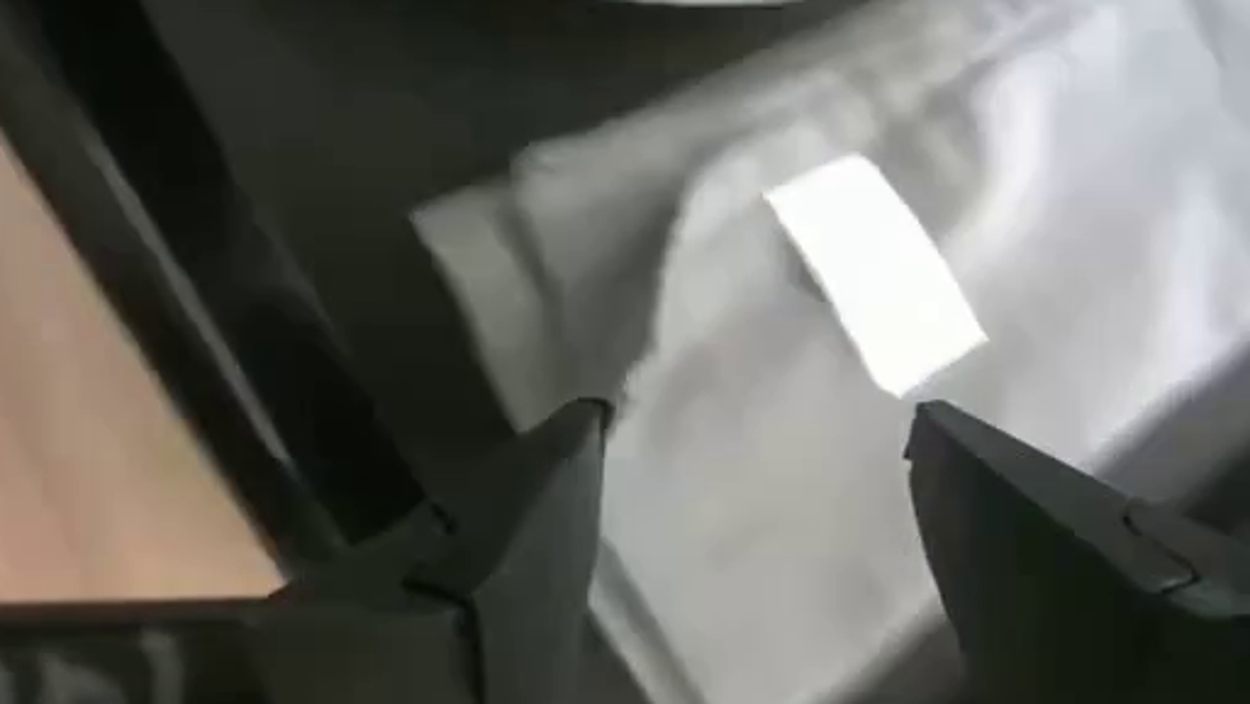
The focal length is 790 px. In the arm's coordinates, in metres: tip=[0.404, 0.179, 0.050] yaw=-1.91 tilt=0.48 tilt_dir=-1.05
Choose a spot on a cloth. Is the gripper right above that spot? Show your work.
Cloth: at (759, 422)
Spot straight below the gripper: (675, 403)
Offset right in the image ~ 0.019 m
Offset up in the image ~ -0.005 m
Image right, in the arm's axes = (cos(yaw), sin(yaw)) = (cos(-1.91), sin(-1.91)) = (-0.333, -0.943)
Image up, in the arm's axes = (-sin(yaw), cos(yaw)) = (0.943, -0.333)
Move = offset right * image right + offset up * image up = 0.019 * (-0.333, -0.943) + (-0.005) * (0.943, -0.333) = (-0.011, -0.016) m
Target = tip + move = (0.404, 0.179) + (-0.011, -0.016) = (0.393, 0.163) m
Length of the move = sqrt((-0.011)**2 + (-0.016)**2) = 0.019 m
Lined up (within 0.02 m)? 0.019 < 0.02, so yes
